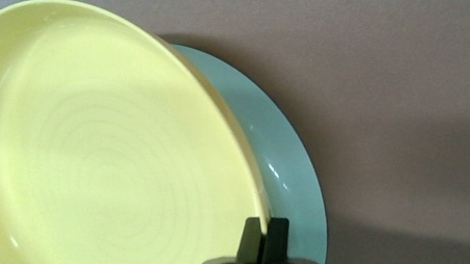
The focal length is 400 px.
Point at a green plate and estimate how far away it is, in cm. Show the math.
Location: (292, 170)
Endpoints: (218, 58), (326, 255)
Size in pixels = √((326 - 218)² + (255 - 58)²) = 225 px
Actual size ≈ 10.4 cm
Distance = focal length × actual size / size in pixels = 400 × 10.4 / 225 = 18.5 cm
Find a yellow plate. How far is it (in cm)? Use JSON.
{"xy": [95, 159], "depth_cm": 19.4}
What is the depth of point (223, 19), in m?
0.190
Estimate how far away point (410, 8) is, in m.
0.162
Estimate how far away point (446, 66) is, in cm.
16.0
